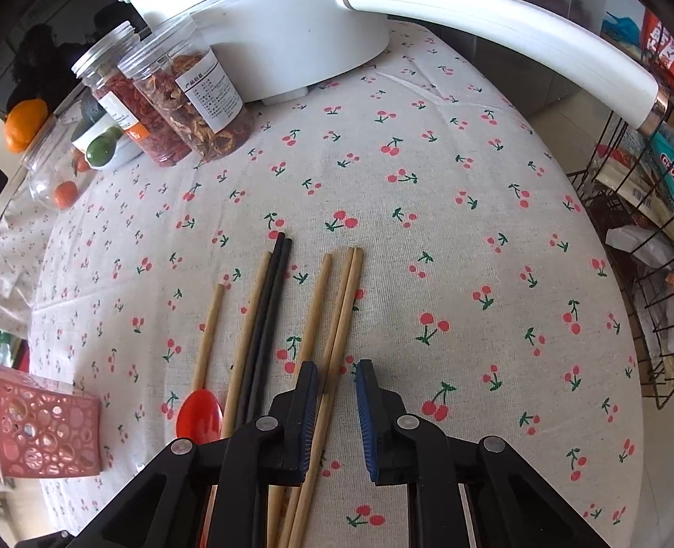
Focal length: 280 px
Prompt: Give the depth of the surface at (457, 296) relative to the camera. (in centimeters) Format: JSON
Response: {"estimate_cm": 12.6}

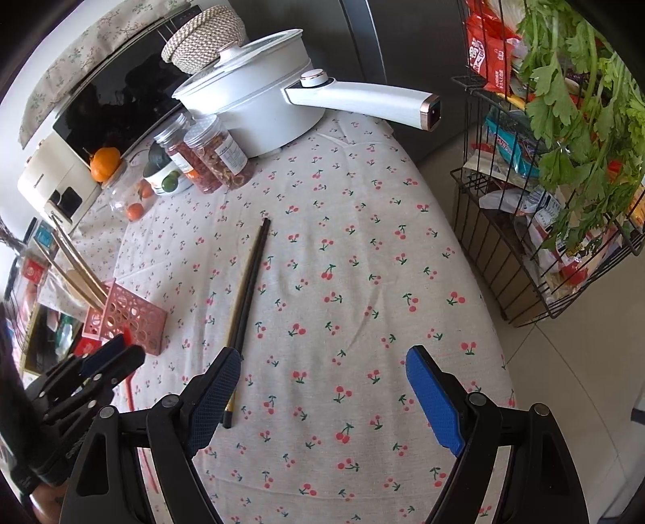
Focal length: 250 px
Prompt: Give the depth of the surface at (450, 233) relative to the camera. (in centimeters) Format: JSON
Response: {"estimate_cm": 22.8}

